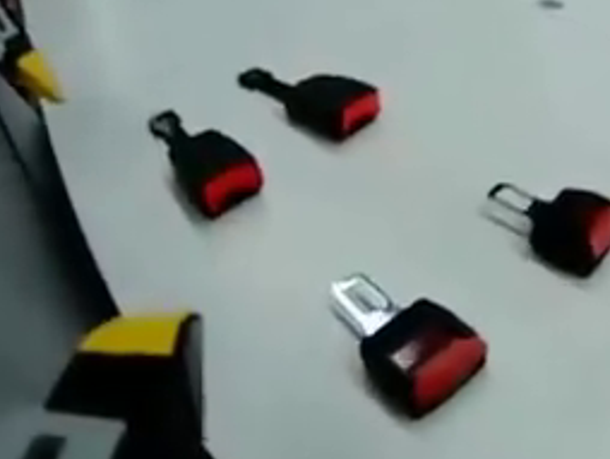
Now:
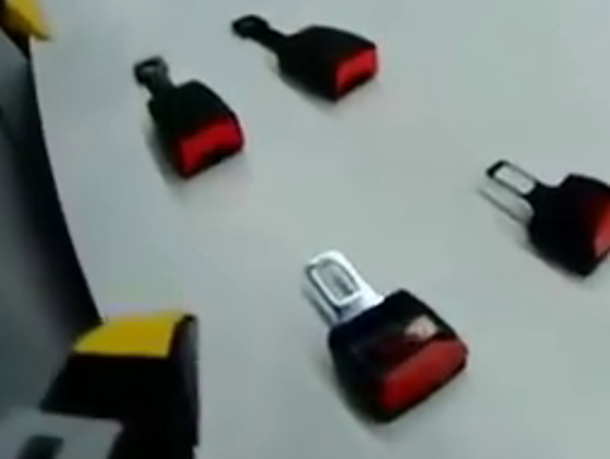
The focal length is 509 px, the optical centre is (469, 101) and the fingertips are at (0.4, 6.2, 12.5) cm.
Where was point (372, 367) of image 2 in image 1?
[401, 368]
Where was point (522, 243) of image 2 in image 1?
[525, 254]
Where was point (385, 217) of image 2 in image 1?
[400, 241]
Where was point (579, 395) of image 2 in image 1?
[591, 383]
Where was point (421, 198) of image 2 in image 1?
[430, 221]
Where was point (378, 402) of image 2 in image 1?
[409, 399]
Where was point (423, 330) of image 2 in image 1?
[446, 332]
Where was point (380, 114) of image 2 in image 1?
[385, 150]
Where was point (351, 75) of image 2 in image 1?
[356, 118]
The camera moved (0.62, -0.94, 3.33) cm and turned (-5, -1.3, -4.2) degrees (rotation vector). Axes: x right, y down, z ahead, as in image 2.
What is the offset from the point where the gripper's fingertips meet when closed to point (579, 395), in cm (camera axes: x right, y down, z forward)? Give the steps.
Match in image 1: (591, 383)
Lens distortion: significant, but it mostly cancels in the depth
Corrected for the turn = (591, 383) rotated by (5, 1.3, 4.2) degrees = (579, 337)
Parallax in y = 337 - 395 = -58 px
Pixels from centre = 337 - 101 = 236 px
Depth = (focal length · move down - pixels from centre · move ahead) / parallax = (509 · (-0.94) - 236 · 3.33) / (-58) = (-478.46 - 785.88) / (-58) = -1264.34 / (-58) = 21.8 cm
Right of the camera ≈ 5.5 cm
Down from the camera ≈ 14.6 cm
Offset = (right, down, depth) - fingertips = (5.5, 14.6, 21.8) - (0.4, 6.2, 12.5) = (5.1, 8.4, 9.3) cm
Between the fingers? no
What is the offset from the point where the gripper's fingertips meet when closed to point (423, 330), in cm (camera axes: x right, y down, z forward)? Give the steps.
Match in image 1: (446, 332)
Lens distortion: significant, but it mostly cancels in the depth
Corrected for the turn = (446, 332) rotated by (5, 1.3, 4.2) degrees = (443, 278)
Parallax in y = 278 - 330 = -52 px
Pixels from centre = 278 - 101 = 177 px
Depth = (focal length · move down - pixels from centre · move ahead) / parallax = (509 · (-0.94) - 177 · 3.33) / (-52) = (-478.46 - 589.41) / (-52) = -1067.87 / (-52) = 20.5 cm
Right of the camera ≈ -2.0 cm
Down from the camera ≈ 10.0 cm
Offset = (right, down, depth) - fingertips = (-2.0, 10.0, 20.5) - (0.4, 6.2, 12.5) = (-2.4, 3.8, 8.0) cm
Between the fingers? no
